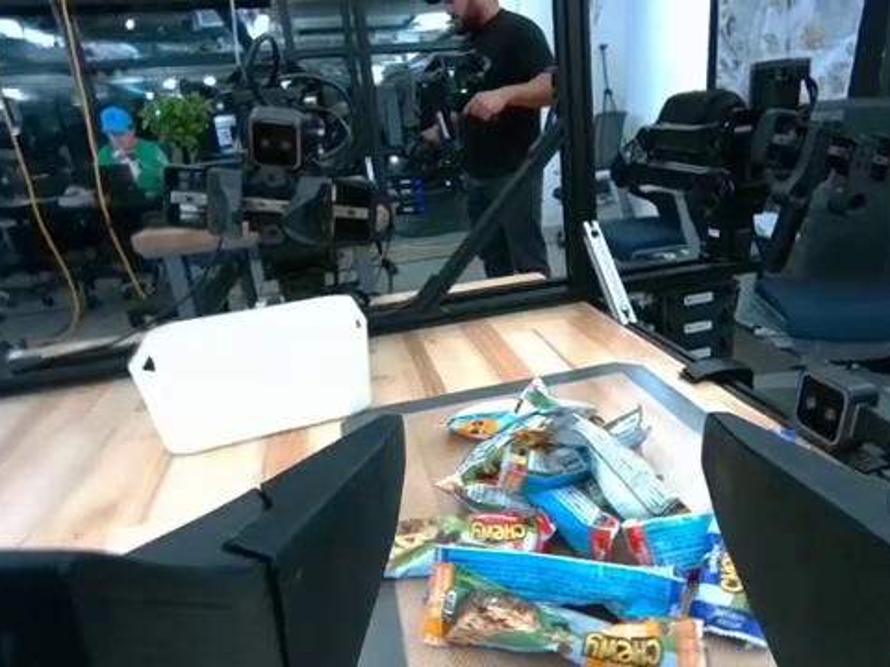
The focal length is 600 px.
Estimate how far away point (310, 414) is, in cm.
53.8
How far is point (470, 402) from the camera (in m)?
0.556
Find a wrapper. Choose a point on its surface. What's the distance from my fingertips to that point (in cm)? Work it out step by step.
Where the fingertips would meet: at (559, 444), depth ≈ 11.0 cm
Wrapper: at (640, 591), depth ≈ 30.5 cm
Forward = object depth - fingertip depth = 30.5 - 11.0 = 19.5 cm
Right of the fingertips ≈ 6.0 cm
Down from the fingertips ≈ 11.0 cm
Total distance = √(forward² + right² + down²) = √(19.5² + 6.0² + 11.0²) = 23.2 cm
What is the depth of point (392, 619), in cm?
32.5
